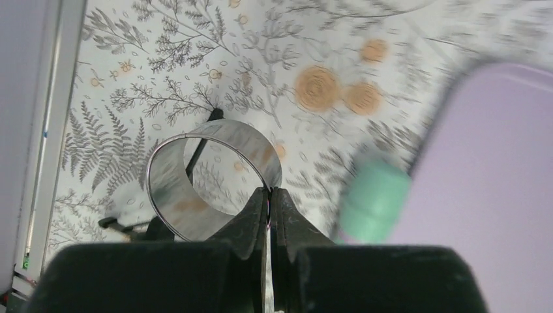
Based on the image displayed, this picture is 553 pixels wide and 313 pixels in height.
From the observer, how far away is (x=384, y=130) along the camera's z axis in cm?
24.2

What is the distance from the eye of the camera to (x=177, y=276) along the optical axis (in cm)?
3.1

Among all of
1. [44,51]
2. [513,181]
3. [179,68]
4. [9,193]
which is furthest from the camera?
[9,193]

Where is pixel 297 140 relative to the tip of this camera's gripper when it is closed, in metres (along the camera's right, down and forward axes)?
(0.020, -0.036, 0.110)

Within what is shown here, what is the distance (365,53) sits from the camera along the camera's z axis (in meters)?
0.233

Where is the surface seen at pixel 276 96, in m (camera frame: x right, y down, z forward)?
(-0.002, -0.057, 0.255)

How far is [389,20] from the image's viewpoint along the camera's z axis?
225 mm

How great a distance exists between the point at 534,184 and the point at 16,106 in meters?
0.524

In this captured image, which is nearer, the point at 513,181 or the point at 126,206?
the point at 513,181

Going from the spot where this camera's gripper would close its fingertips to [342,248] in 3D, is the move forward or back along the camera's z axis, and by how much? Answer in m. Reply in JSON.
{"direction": "back", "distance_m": 0.116}

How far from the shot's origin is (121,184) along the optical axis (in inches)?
12.15

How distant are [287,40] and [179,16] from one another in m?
0.105

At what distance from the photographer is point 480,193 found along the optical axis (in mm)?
232

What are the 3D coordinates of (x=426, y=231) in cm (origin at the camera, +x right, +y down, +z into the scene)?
(13.2, 6.4, 24.7)

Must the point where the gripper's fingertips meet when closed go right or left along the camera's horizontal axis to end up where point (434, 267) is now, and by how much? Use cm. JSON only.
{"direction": "right", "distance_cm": 2.0}

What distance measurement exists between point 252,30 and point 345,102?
104 millimetres

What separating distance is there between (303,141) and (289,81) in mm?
55

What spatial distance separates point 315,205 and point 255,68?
0.138m

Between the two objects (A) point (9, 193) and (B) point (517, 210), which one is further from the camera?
(A) point (9, 193)

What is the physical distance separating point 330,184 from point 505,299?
0.183m

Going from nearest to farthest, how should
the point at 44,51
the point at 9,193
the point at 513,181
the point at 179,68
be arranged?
the point at 513,181 < the point at 179,68 < the point at 44,51 < the point at 9,193

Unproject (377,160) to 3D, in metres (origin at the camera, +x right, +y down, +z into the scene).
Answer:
(0.088, 0.001, 0.247)

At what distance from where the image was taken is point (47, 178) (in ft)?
1.085

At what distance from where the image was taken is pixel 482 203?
0.765 feet

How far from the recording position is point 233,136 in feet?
0.490

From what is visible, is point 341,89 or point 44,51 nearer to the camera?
point 341,89

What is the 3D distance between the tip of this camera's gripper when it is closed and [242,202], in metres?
0.139
